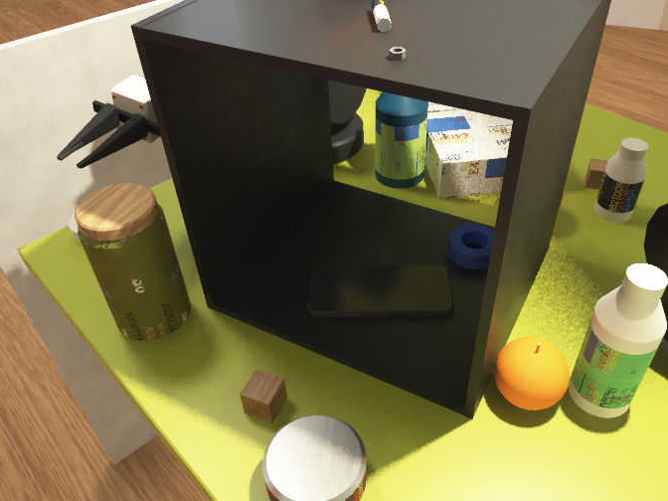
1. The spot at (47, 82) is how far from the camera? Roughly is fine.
94 centimetres or so.
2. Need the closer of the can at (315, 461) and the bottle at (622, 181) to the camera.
The can is nearer the lens.
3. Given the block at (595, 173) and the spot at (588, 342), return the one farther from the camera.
The block at (595, 173) is the more distant one.
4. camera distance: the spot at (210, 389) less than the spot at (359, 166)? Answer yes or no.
Yes.
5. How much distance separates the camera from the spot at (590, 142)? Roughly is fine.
I'd estimate 88 centimetres.
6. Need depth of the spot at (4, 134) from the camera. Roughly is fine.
94 centimetres from the camera.
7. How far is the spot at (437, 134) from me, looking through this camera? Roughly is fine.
Roughly 81 centimetres.
